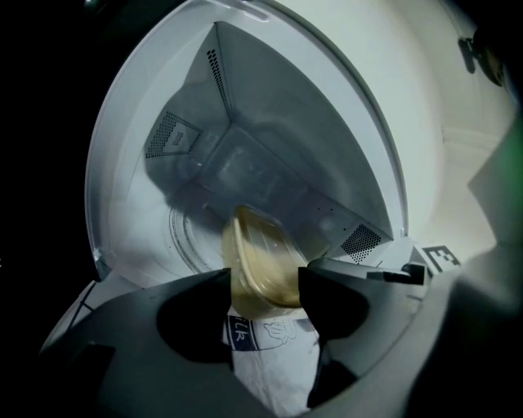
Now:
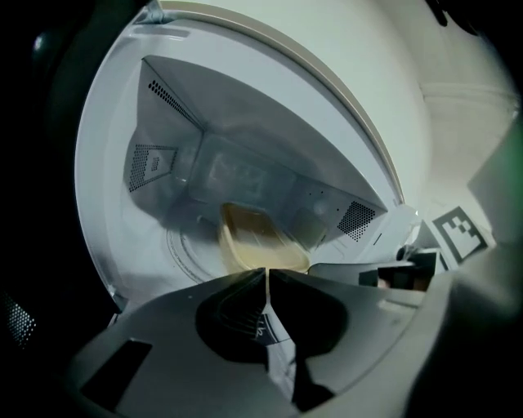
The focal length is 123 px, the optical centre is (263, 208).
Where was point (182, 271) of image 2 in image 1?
[178, 254]
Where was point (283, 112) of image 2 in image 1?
[332, 118]
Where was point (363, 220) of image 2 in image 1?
[367, 244]
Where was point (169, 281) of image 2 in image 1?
[161, 261]
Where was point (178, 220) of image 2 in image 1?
[184, 202]
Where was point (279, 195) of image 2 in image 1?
[288, 203]
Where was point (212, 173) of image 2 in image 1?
[228, 165]
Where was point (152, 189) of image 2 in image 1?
[167, 164]
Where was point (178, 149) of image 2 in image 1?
[202, 132]
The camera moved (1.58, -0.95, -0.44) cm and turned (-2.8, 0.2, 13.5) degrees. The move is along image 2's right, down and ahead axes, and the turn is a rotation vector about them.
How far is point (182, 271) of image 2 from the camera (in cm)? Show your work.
Match in image 1: (178, 254)
Lens distortion: too large to triangulate
Estimated depth ≈ 11.8 cm
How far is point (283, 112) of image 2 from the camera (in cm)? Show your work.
Match in image 1: (332, 118)
Lens distortion: too large to triangulate
Estimated depth ≈ 6.0 cm
